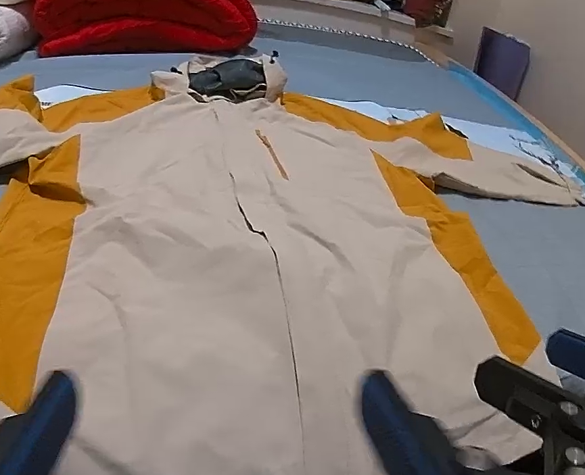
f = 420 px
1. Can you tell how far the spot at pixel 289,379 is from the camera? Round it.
29 centimetres.
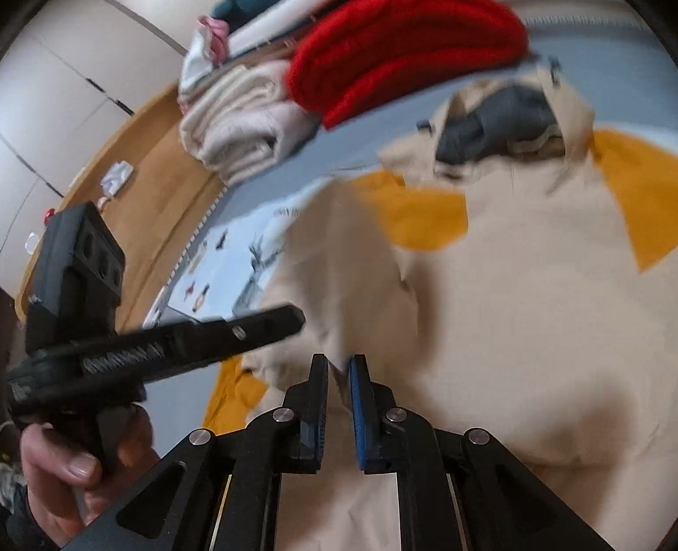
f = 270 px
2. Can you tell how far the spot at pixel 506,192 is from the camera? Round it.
20 centimetres.
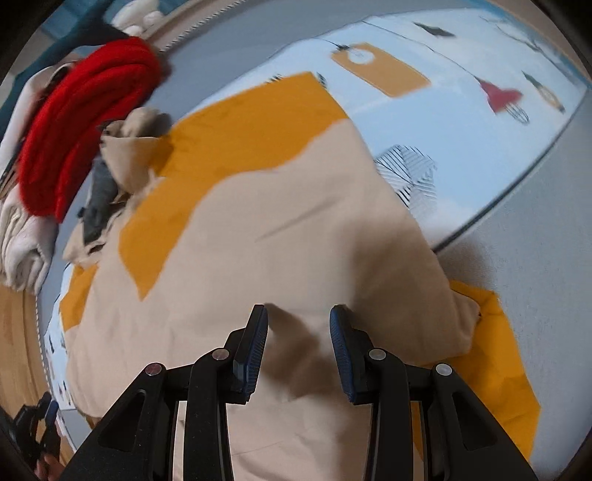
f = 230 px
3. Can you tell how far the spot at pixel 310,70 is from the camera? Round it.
20 centimetres.
